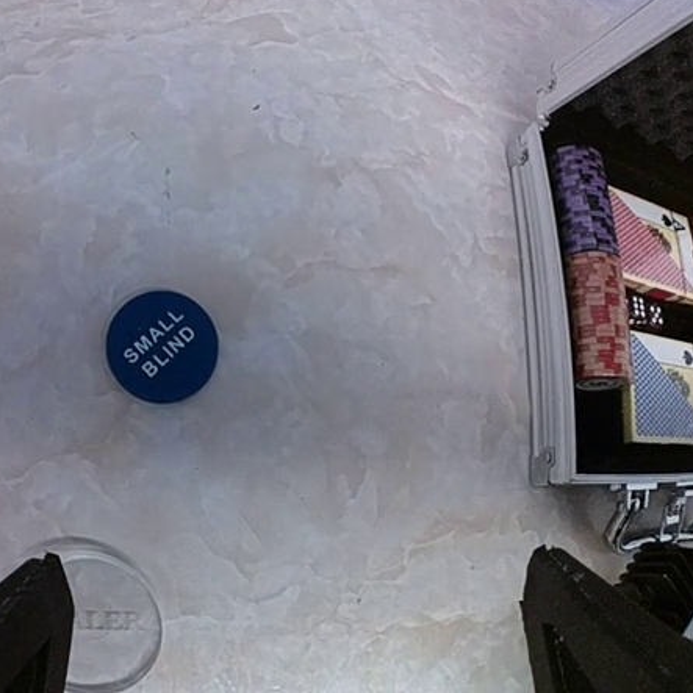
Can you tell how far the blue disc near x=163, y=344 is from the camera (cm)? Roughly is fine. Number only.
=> 23
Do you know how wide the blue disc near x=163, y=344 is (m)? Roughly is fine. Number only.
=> 0.05
